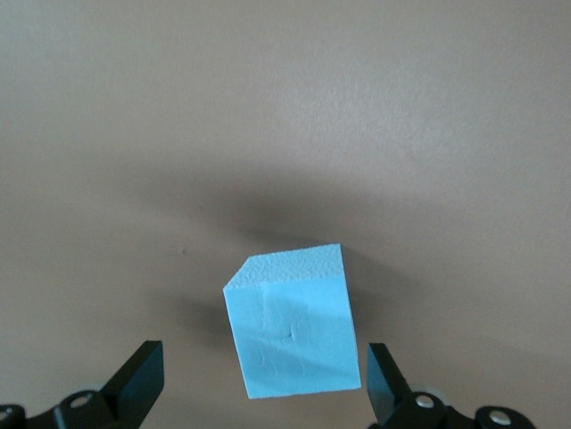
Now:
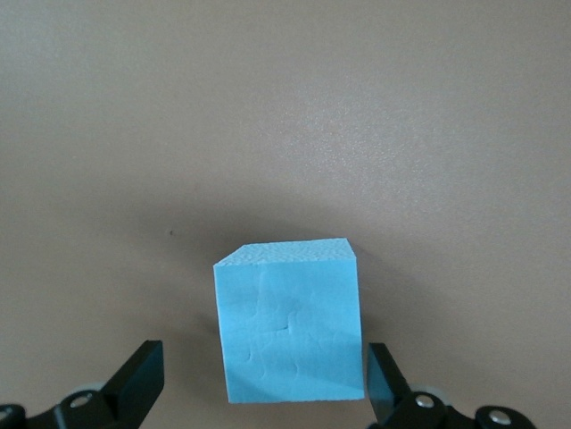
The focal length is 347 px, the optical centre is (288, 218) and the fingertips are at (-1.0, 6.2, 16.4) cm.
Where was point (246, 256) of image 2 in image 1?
[251, 275]
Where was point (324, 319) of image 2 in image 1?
[321, 327]
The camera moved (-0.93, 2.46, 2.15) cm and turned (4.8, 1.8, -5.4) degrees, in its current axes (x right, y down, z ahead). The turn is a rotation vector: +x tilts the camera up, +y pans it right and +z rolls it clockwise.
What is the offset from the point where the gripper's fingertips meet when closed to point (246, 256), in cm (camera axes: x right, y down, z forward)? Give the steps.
Same point in image 1: (251, 275)
Lens distortion: small
Corrected for the turn = (251, 275) rotated by (-4.8, -1.8, 5.4) degrees = (233, 301)
Shift in y = 301 − 256 = 45 px
Pixels from centre = 301 − 218 = 83 px
Depth = (focal length × move down − pixels from centre × move ahead) / shift = (347 × 2.46 − 83 × 2.15) / 45 = (853.62 − 178.45) / 45 = 675.17 / 45 = 15.0 cm
Right of the camera = (x − centre x) × depth / focal length = (246 − 288) × 15.0 / 347 = -1.8 cm
Down from the camera = (y − centre y) × depth / focal length = (256 − 218) × 15.0 / 347 = 1.6 cm
From the fingertips = (right, down, depth) − fingertips = (-1.8, 1.6, 15.0) − (-1.0, 6.2, 16.4) = (-0.8, -4.6, -1.4) cm
Between the fingers? no
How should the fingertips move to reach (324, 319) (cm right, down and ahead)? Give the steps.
Same point in image 1: (321, 327)
Lens distortion: small
Corrected for the turn = (321, 327) rotated by (-4.8, -1.8, 5.4) degrees = (299, 362)
Shift in y = 362 − 319 = 43 px
Pixels from centre = 362 − 218 = 144 px
Depth = (focal length × move down − pixels from centre × move ahead) / shift = (347 × 2.46 − 144 × 2.15) / 43 = (853.62 − 309.6) / 43 = 544.02 / 43 = 12.7 cm
Right of the camera = (x − centre x) × depth / focal length = (324 − 288) × 12.7 / 347 = 1.3 cm
Down from the camera = (y − centre y) × depth / focal length = (319 − 218) × 12.7 / 347 = 3.7 cm
From the fingertips = (right, down, depth) − fingertips = (1.3, 3.7, 12.7) − (-1.0, 6.2, 16.4) = (2.3, -2.5, -3.7) cm
Between the fingers? no
